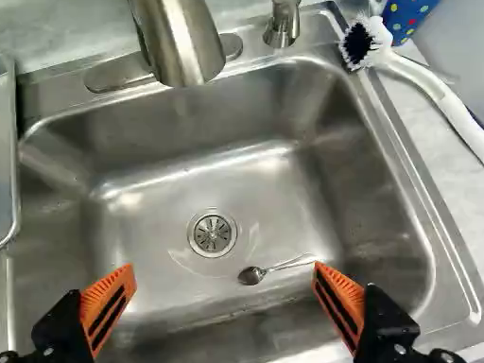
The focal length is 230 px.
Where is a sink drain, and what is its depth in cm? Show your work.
Location: (211, 230)
Endpoints: (188, 233), (236, 233)
Size in pixels = 236 − 188 = 48 px
True size ≈ 10.8 cm
Distance from the camera = focal length × true size / size in pixels = 230 × 10.8 / 48 = 51.8 cm
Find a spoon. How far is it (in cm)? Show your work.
Location: (253, 274)
Endpoints: (239, 279), (313, 255)
Size in pixels = √((313 − 239)² + (279 − 255)²) = 78 px
True size ≈ 16.6 cm
Distance from the camera = focal length × true size / size in pixels = 230 × 16.6 / 78 = 48.9 cm
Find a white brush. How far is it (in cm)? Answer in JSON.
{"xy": [365, 45], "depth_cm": 31.4}
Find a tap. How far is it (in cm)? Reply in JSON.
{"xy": [283, 30], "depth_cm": 34.8}
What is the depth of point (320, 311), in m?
0.339
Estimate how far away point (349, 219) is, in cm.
41.6
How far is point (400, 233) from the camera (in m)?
0.316
